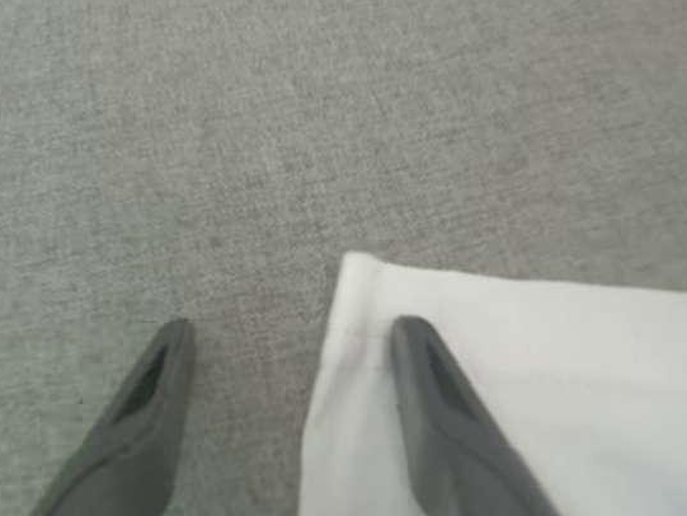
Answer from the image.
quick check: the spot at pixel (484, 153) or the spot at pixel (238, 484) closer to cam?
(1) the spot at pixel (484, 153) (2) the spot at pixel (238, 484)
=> 2
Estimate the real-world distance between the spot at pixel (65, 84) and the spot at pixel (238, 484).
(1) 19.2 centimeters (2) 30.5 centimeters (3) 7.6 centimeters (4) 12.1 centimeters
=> 3
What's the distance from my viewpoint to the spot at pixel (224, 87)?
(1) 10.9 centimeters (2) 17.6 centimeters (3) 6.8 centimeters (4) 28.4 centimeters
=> 1
